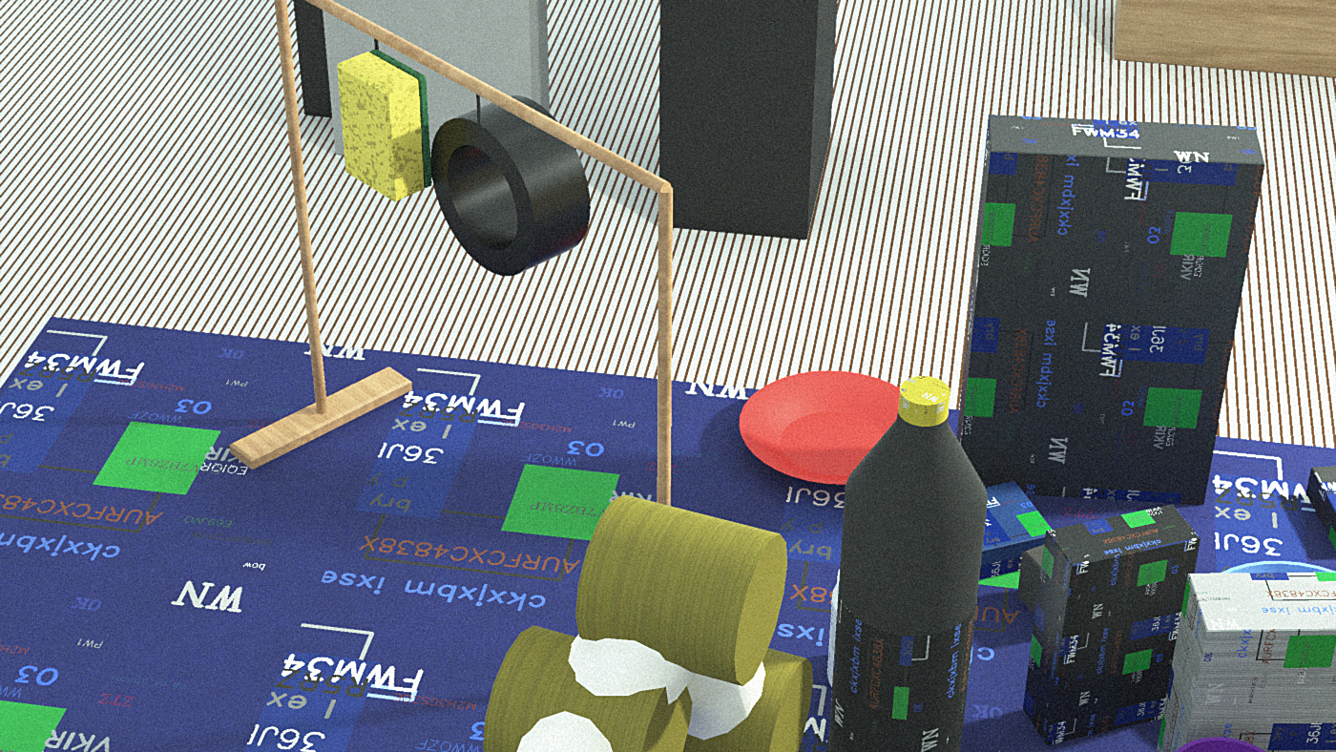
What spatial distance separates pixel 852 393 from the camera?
1.867 metres

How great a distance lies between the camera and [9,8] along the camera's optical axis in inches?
155.77

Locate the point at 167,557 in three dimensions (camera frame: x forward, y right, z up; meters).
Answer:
(1.711, -0.377, -0.137)

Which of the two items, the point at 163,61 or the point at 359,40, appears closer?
the point at 359,40

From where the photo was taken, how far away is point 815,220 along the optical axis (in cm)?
338.8

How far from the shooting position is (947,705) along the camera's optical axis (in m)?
1.458

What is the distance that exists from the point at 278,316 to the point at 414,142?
1.660m

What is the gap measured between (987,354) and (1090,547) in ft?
0.874

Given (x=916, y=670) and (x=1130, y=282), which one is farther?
(x=1130, y=282)

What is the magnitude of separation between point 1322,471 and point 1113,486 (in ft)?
0.530

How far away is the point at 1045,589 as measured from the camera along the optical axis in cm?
150.7

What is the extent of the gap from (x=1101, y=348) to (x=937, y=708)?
0.368 m

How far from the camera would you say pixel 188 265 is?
3.276 metres

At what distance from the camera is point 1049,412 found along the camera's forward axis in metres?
1.732

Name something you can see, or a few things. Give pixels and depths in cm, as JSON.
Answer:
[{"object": "bottle", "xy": [908, 584], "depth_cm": 138.8}, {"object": "plate", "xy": [819, 423], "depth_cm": 184.8}]

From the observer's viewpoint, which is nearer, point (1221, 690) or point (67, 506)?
point (1221, 690)

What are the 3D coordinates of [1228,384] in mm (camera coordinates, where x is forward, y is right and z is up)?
(3049, 752, -11)

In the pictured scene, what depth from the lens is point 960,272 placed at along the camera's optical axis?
128.87 inches
